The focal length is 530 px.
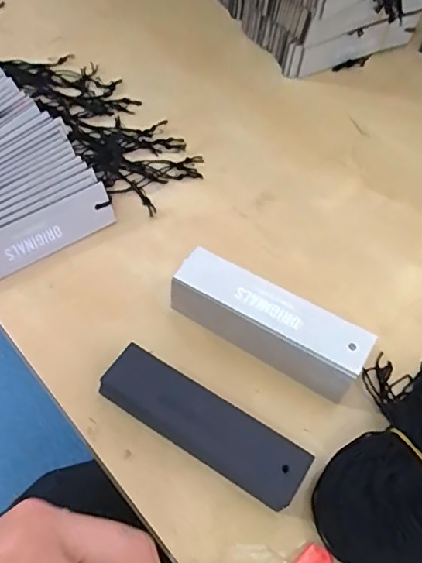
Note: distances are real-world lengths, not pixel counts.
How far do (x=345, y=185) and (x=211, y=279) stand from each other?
0.175 metres

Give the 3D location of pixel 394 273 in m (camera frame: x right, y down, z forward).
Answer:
(0.133, -0.003, 0.406)

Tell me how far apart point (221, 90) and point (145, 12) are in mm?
141

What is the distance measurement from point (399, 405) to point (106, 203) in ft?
0.812

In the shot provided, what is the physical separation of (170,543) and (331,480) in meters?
0.094

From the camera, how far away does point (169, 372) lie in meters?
0.315

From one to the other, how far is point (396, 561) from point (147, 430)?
0.149 metres

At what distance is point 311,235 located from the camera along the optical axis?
0.421m

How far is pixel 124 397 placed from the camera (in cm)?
30.3

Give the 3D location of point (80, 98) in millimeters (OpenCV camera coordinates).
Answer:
(-120, -162, 479)

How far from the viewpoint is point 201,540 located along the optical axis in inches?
10.94

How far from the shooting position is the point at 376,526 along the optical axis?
25.8cm

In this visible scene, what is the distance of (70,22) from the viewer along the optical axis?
1.790 feet

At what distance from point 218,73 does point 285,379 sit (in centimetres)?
31.6

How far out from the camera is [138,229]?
40.4 cm

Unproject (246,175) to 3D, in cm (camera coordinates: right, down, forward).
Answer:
(2.7, -8.6, 45.2)

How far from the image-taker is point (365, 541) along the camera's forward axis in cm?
26.2

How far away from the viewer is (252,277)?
0.345m
